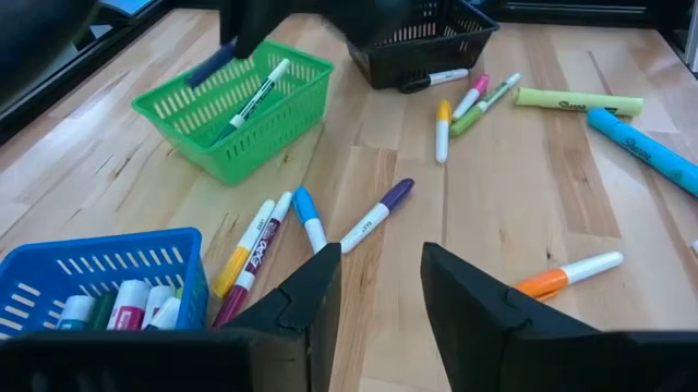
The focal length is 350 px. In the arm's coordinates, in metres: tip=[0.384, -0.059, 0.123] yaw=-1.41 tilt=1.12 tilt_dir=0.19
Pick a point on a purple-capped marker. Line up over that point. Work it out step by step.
Purple-capped marker: at (374, 213)
Going straight down, the gripper lands at: (385, 389)
Gap right in the picture ~ 0.000 m
Gap up in the picture ~ 0.121 m
Picture right, in the arm's axes = (cos(yaw), sin(yaw)) = (cos(-1.41), sin(-1.41)) = (0.160, -0.987)
Picture up, in the arm's axes = (-sin(yaw), cos(yaw)) = (0.987, 0.160)
Move = gap right * picture right + gap up * picture up = 0.000 * (0.160, -0.987) + 0.121 * (0.987, 0.160) = (0.119, 0.019) m
Goal = tip + move = (0.384, -0.059) + (0.119, 0.019) = (0.503, -0.040) m
Length of the move = sqrt(0.119**2 + 0.019**2) = 0.121 m
Already lined up (within 0.02 m)? 0.121 >= 0.02, so no
